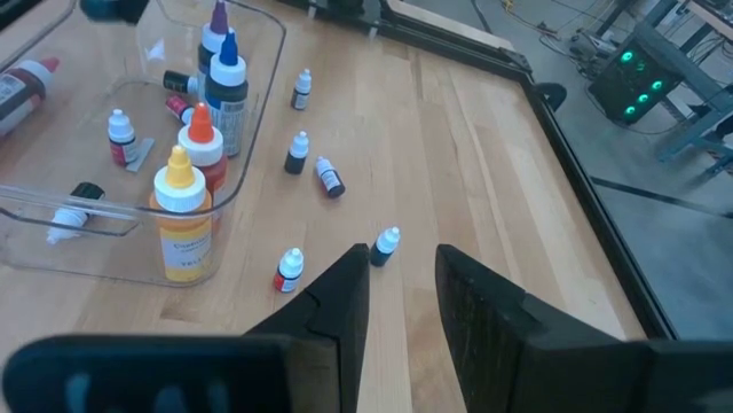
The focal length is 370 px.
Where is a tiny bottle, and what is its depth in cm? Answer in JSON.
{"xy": [299, 148], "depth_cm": 35.7}
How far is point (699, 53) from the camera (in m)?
3.100
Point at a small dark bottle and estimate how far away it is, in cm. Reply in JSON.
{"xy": [335, 188], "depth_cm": 36.3}
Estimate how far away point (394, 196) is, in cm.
40.3
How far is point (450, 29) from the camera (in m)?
0.730
